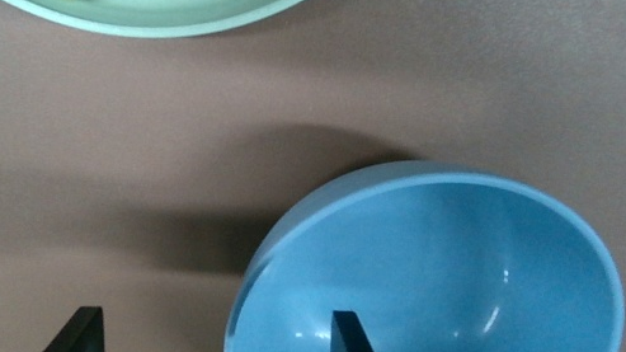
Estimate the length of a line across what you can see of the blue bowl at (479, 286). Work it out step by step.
Actual size ≈ 12.7 cm
Edge pixels: (229, 323), (619, 281)
Size in the image = sqrt((619 - 229)^2 + (323 - 281)^2) = 392 px
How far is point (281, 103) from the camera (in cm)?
19.4
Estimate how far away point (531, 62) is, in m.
0.188
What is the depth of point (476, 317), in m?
0.213
